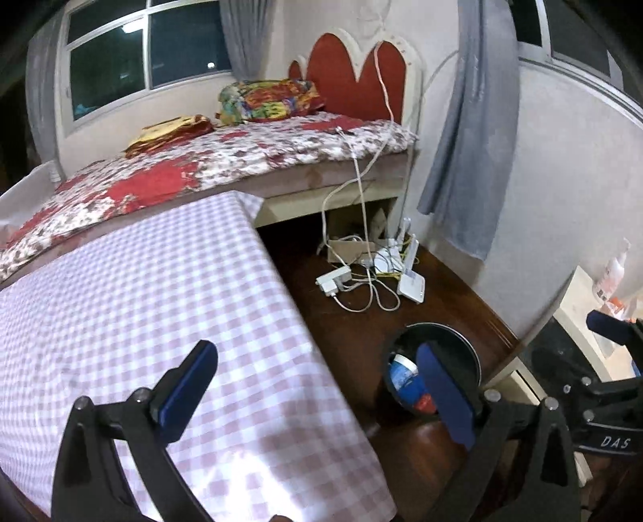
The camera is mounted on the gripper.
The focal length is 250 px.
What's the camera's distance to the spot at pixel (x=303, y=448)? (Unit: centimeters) 17.4 cm
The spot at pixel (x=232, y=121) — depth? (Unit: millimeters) 1217 mm
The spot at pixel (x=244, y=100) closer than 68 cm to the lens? No
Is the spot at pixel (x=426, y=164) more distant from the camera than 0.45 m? Yes
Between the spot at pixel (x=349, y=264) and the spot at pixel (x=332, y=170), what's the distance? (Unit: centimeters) 39.5 cm
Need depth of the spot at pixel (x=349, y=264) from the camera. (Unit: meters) 1.006 m
